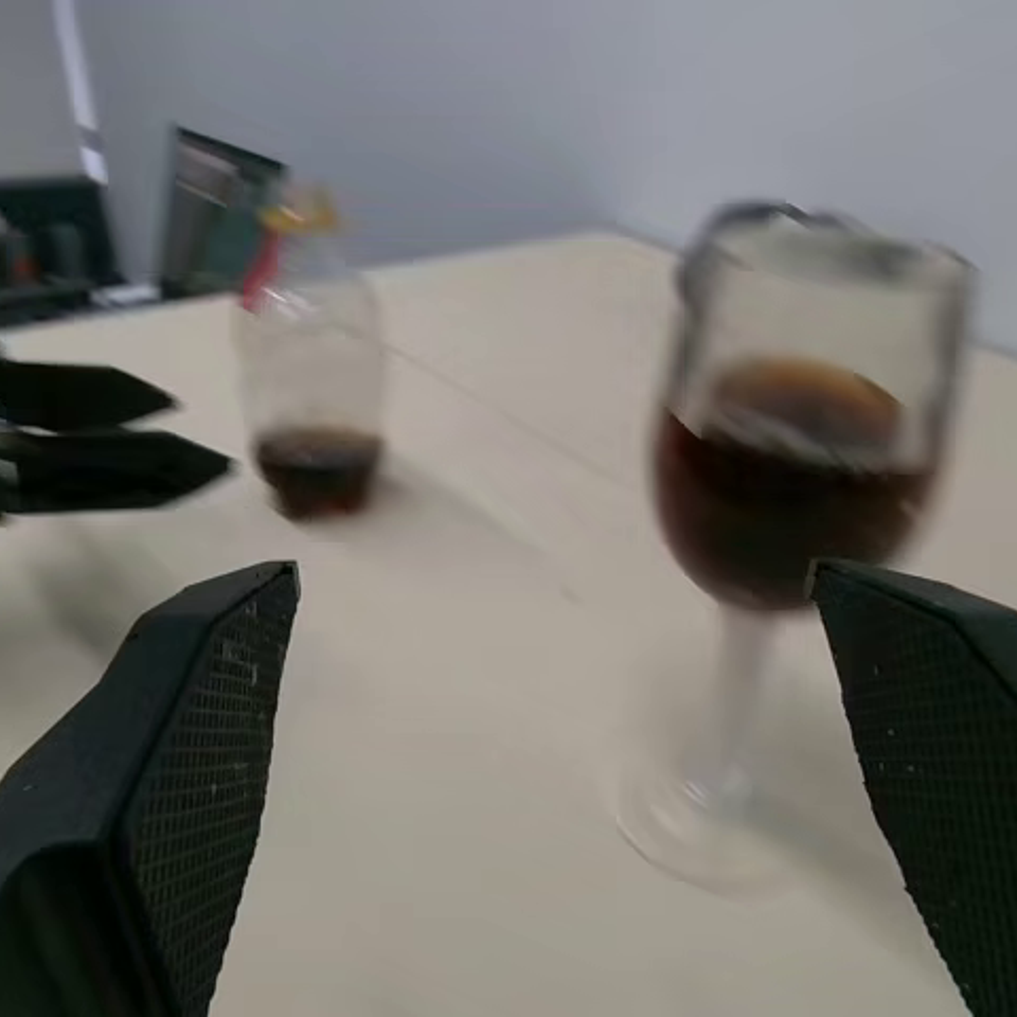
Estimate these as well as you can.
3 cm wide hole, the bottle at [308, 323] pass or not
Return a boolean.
False
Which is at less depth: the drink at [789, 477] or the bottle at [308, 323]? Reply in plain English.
Comparing the drink at [789, 477] and the bottle at [308, 323], the smaller distance from the camera belongs to the drink.
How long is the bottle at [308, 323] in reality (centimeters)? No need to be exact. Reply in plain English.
Tip to tip, the bottle at [308, 323] measures about 15 cm.
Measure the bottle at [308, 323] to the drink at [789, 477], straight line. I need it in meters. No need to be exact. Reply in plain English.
Taking depth into account, the bottle at [308, 323] and the drink at [789, 477] are 0.24 m apart.
